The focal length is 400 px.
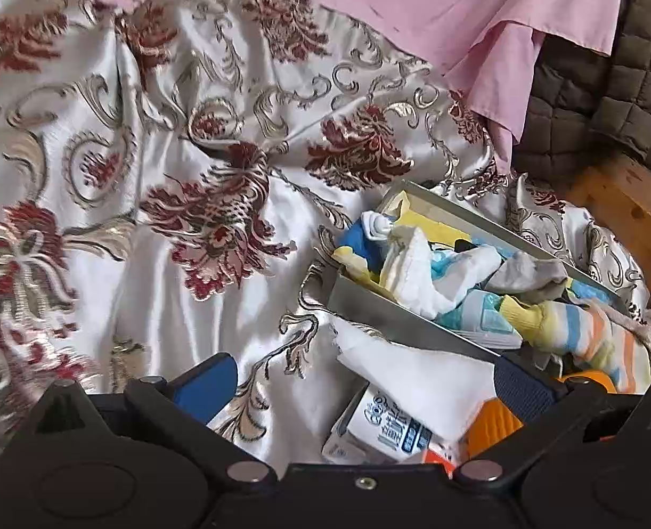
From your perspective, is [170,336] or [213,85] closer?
[170,336]

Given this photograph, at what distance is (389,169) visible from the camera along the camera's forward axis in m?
0.527

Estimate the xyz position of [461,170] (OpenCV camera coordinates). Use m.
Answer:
(0.221, -0.154, 0.615)

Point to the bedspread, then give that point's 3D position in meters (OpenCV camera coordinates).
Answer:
[148, 192], at (-0.144, -0.057, 0.298)

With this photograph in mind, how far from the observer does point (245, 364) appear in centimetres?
21.8

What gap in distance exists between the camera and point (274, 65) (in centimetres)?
48.9

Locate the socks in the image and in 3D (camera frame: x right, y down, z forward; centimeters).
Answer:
(577, 331), at (19.4, 5.3, 26.2)

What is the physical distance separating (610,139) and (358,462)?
2.485ft

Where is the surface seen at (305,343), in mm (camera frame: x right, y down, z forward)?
(-13, 48, 241)

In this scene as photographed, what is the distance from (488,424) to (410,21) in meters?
0.958

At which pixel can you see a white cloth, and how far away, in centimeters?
[417, 376], 22.9 centimeters

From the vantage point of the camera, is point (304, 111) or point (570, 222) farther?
point (570, 222)

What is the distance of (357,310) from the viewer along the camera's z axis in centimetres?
29.7

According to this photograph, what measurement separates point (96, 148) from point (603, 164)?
872mm

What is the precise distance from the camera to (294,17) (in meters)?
0.554

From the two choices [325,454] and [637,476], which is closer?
[637,476]

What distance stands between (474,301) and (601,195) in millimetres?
597

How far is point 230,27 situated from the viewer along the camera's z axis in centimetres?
48.1

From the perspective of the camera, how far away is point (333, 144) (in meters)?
0.466

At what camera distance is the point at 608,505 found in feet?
0.134

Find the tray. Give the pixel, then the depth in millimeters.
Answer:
(388, 315), 289 millimeters
